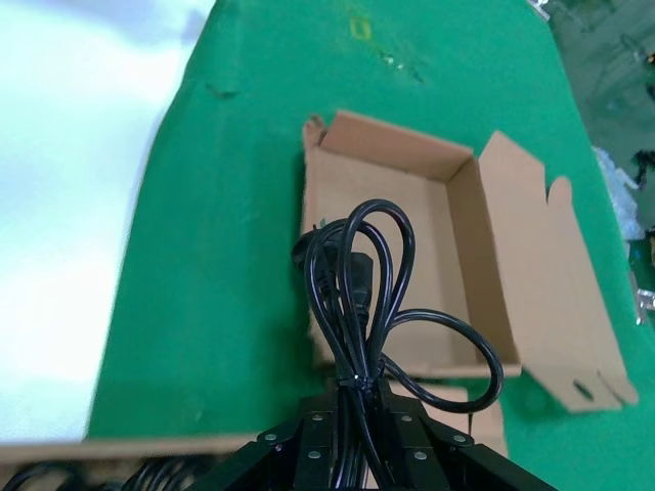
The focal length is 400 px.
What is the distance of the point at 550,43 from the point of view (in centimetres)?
77.9

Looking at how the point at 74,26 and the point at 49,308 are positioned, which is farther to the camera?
the point at 74,26

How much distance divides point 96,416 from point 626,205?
2.60 m

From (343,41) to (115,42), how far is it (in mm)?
282

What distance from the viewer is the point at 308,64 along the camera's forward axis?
1.622ft

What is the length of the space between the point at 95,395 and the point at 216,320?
3.86 inches

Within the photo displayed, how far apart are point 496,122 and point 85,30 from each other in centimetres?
53.7

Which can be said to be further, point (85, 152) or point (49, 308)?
point (85, 152)

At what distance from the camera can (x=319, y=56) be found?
508mm

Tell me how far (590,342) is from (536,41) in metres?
0.59

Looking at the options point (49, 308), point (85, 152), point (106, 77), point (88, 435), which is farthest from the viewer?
point (106, 77)

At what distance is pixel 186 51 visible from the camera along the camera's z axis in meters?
0.43

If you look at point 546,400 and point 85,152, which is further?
point 546,400

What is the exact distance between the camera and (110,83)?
1.248ft

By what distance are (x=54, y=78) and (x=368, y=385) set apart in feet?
1.31

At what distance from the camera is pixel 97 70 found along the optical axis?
15.00 inches

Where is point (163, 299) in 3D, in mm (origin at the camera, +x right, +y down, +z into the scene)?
(-134, 41, 321)

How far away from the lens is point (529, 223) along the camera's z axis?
504 mm

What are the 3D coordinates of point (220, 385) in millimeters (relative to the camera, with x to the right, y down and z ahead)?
(-85, 107, 312)

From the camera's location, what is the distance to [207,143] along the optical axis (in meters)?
0.39

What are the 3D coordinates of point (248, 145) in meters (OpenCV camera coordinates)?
(-0.084, -0.105, 0.411)

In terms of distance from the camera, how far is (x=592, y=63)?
293.8cm

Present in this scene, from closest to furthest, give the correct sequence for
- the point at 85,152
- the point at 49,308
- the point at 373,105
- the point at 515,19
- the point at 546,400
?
1. the point at 49,308
2. the point at 85,152
3. the point at 546,400
4. the point at 373,105
5. the point at 515,19
